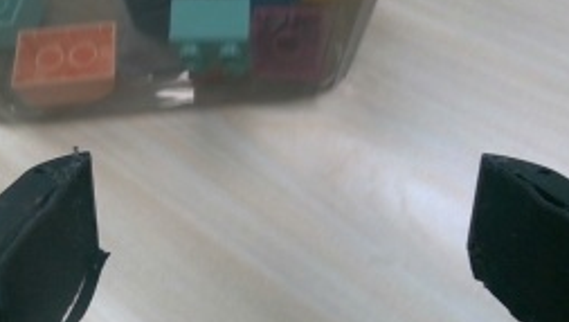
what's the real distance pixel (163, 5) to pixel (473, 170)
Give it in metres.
Somewhere around 0.154 meters.

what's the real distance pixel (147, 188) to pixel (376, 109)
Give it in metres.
Somewhere around 0.117 meters.

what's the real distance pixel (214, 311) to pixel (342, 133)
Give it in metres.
Somewhere around 0.100 meters.

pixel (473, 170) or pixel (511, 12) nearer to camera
Should be pixel (473, 170).

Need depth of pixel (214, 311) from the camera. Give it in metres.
Around 0.201 meters.

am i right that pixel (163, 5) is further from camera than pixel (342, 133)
Nope.

